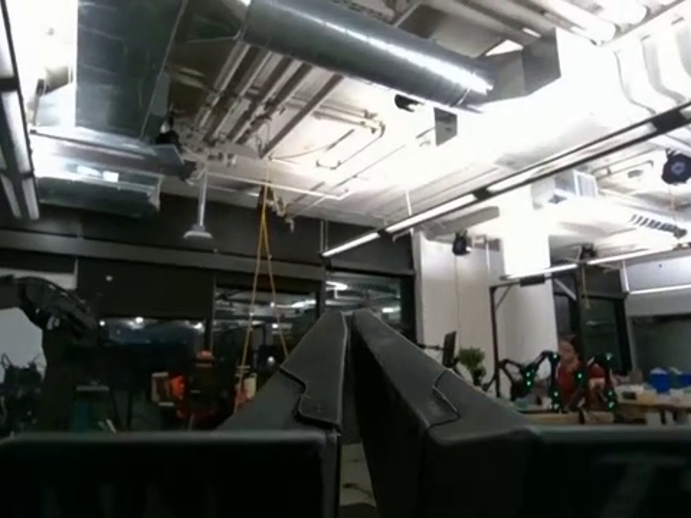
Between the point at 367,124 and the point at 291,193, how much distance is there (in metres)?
1.409

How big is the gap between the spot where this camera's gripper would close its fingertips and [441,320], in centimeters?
541.4

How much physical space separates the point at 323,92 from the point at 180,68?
1.002 m

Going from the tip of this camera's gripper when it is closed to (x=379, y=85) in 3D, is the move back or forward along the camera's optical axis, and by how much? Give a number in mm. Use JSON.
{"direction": "forward", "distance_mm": 2472}

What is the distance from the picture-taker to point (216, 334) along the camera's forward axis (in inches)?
190.74

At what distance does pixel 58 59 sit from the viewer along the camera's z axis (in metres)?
3.022

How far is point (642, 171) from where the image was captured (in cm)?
447.6

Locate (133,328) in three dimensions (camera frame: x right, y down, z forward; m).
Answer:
(-2.132, 0.700, 4.545)

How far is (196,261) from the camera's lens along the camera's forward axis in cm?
490.5

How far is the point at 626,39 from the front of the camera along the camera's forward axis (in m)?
2.679

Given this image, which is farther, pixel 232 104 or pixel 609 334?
pixel 609 334

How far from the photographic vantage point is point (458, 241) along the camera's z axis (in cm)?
566.5

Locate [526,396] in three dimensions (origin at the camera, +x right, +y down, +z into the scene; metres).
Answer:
(1.360, 1.043, 3.660)

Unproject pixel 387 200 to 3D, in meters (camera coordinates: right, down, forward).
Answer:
(0.447, -0.635, 5.165)

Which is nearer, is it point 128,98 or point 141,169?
point 128,98

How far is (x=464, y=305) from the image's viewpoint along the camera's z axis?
17.926 feet

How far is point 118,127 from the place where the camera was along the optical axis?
10.424 feet

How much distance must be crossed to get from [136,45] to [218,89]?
0.977 metres

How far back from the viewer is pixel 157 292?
468.5 centimetres

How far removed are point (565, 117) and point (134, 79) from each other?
9.334 ft

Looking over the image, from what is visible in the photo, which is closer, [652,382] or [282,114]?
[282,114]

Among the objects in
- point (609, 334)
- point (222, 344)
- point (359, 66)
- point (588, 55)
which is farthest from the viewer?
point (609, 334)

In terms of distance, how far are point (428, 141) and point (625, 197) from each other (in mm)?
2265

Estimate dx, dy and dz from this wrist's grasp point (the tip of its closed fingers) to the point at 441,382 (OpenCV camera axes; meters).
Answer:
(0.012, 0.001, -0.037)

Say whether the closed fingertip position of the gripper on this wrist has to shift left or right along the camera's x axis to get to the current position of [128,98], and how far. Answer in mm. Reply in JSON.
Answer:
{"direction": "left", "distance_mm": 1375}

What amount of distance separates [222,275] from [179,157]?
1.652 meters

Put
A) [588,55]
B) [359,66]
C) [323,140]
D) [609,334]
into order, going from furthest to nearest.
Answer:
1. [609,334]
2. [323,140]
3. [588,55]
4. [359,66]
